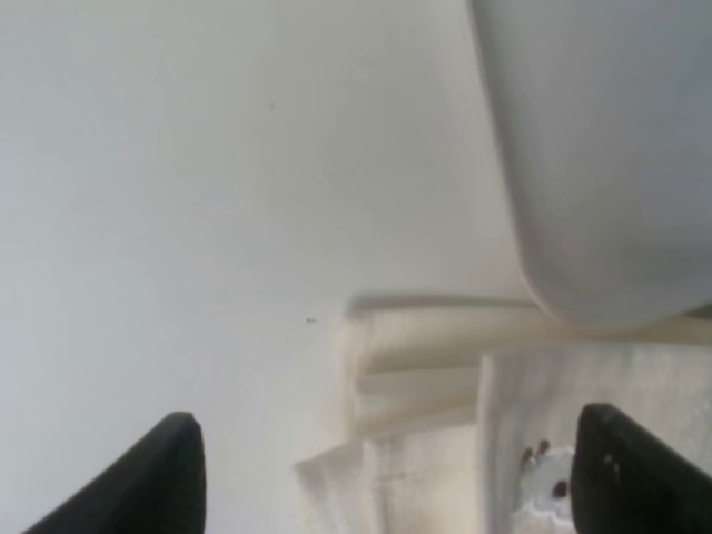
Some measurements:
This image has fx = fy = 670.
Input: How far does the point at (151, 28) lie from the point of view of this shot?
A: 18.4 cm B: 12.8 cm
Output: A
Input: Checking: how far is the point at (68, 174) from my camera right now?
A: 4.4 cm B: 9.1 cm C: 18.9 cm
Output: C
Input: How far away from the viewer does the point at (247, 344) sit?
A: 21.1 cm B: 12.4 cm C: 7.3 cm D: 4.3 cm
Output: A
